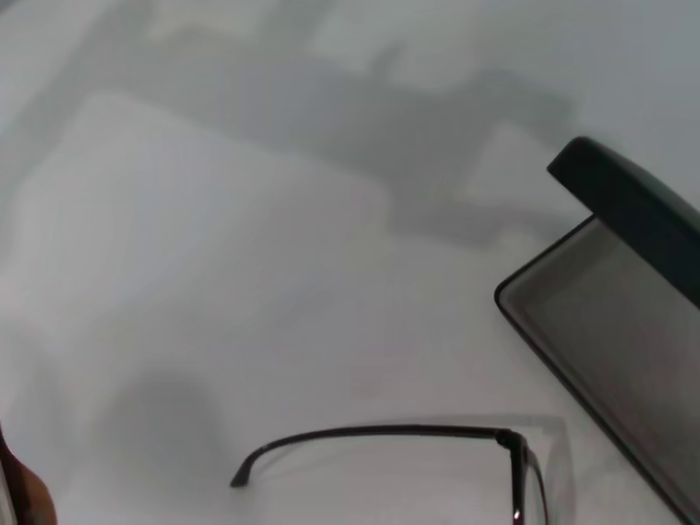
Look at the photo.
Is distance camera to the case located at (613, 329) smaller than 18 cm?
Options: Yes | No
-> No
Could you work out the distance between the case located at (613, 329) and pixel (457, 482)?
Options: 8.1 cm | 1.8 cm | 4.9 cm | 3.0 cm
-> 8.1 cm
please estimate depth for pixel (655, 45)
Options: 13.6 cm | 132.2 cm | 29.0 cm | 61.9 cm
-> 29.0 cm
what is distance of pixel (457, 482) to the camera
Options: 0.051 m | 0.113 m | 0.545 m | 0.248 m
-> 0.248 m
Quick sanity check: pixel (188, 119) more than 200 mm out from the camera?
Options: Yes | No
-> Yes
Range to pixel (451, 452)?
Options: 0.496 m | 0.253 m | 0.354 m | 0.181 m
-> 0.253 m
